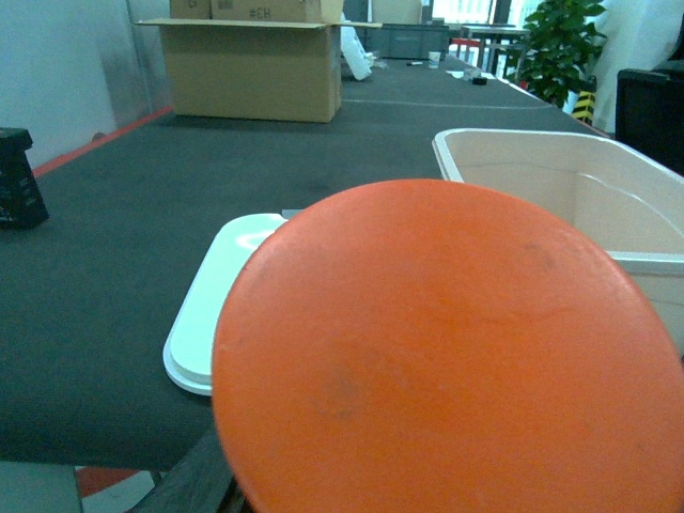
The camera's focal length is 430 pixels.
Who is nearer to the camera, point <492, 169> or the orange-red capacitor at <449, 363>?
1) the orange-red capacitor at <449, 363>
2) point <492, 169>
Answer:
1
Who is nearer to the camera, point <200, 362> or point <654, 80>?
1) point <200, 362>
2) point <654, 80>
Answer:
1
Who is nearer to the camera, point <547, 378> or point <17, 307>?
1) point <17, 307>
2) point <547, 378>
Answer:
2
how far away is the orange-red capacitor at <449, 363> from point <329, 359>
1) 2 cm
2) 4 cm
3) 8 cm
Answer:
1
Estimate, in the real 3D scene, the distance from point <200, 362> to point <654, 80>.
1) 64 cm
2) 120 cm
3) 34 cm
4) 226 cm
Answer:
2
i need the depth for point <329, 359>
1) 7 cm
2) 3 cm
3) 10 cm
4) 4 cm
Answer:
1
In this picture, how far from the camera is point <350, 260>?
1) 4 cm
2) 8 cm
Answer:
2
